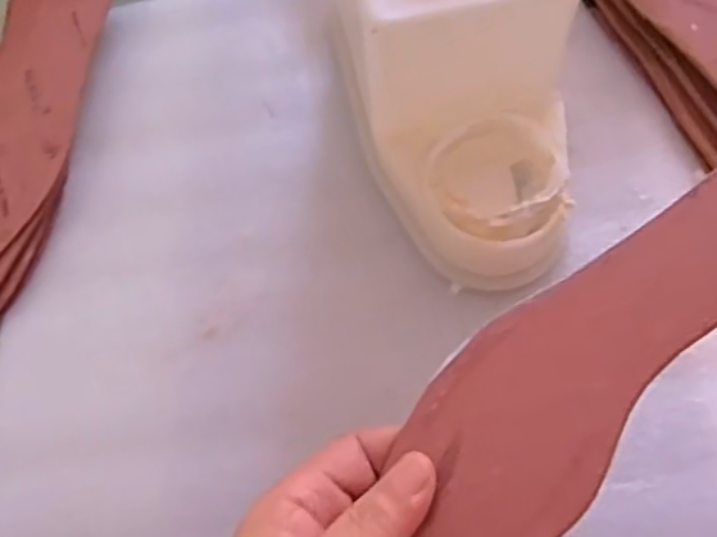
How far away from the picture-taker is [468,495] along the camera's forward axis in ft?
0.886

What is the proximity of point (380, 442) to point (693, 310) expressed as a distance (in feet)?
0.423

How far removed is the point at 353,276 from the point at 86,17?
232 mm

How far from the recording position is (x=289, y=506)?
279mm

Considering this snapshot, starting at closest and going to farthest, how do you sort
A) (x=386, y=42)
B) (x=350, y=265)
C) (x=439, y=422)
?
(x=439, y=422), (x=386, y=42), (x=350, y=265)

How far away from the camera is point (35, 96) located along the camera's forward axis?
43.7 centimetres

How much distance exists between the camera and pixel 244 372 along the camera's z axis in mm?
372

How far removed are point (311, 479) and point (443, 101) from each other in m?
0.175

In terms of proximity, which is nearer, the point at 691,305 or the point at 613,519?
the point at 691,305

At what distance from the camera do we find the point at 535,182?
0.368 m

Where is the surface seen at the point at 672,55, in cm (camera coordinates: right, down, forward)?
(17.6, -11.9, 40.4)

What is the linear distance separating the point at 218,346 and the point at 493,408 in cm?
15.4

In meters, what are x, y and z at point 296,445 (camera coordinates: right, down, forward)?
(-0.028, 0.082, 0.361)

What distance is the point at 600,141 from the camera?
41.4 cm

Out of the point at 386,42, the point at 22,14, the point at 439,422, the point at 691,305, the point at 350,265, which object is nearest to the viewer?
the point at 691,305

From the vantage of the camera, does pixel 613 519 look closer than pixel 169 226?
Yes

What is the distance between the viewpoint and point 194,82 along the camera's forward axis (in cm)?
43.4

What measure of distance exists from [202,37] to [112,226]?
127mm

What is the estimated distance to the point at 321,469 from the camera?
11.55 inches

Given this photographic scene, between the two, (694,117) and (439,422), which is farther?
(694,117)

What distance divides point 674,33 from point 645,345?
23.1cm

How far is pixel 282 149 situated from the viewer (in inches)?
16.37

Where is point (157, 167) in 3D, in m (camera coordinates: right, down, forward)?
(-0.110, -0.056, 0.415)
